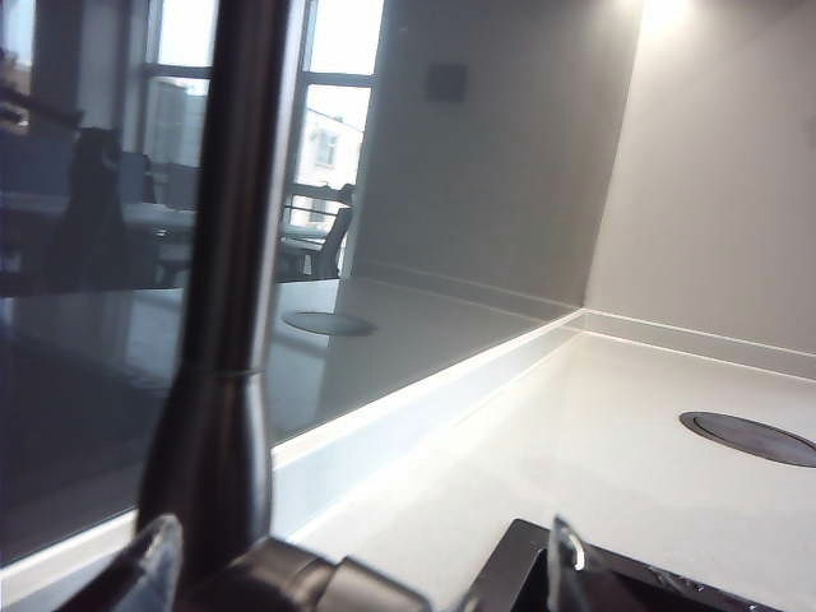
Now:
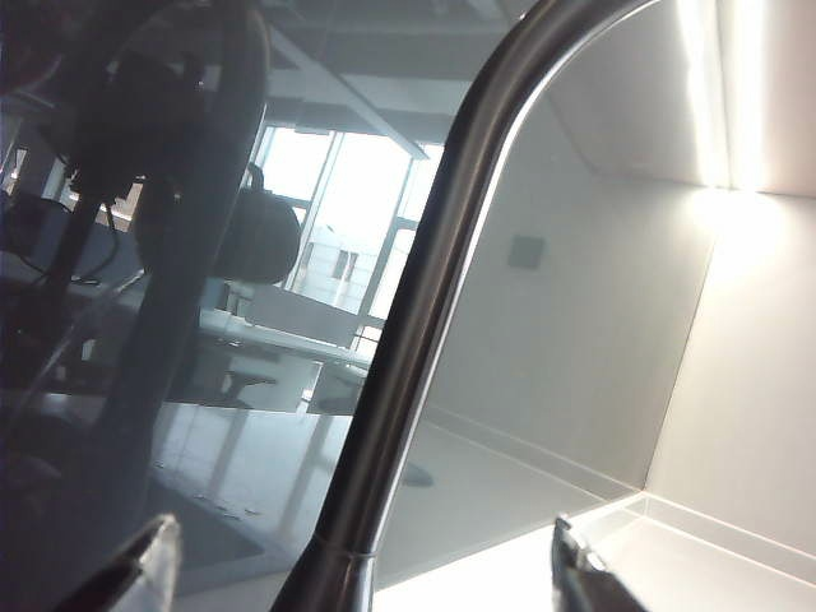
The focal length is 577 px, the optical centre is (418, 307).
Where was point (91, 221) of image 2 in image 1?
out of view
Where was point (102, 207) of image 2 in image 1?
out of view
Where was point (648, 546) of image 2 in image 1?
[589, 355]
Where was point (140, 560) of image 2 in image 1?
on the gripper
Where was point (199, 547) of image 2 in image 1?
[86, 410]
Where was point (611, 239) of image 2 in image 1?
[524, 38]
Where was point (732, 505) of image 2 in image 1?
[664, 307]
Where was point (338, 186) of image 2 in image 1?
out of view
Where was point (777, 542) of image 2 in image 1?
[707, 333]
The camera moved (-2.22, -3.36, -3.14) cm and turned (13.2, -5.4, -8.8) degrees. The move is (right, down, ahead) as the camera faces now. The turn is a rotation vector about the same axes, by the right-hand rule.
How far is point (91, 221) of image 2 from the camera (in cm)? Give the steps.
In image 1: out of view, so can't triangulate
Depth ~ 19.6 cm
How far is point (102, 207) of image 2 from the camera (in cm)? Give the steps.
In image 1: out of view, so can't triangulate
Depth ~ 19.8 cm
